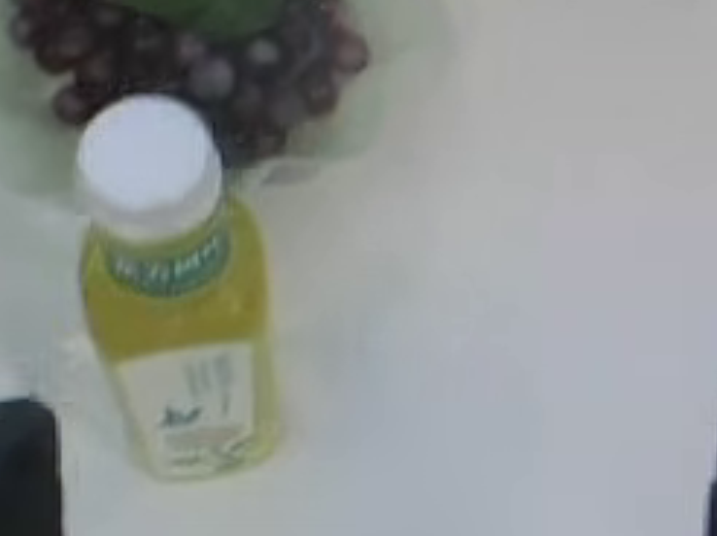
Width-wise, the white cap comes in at 4.0 cm.
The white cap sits 40.4 cm from the camera.
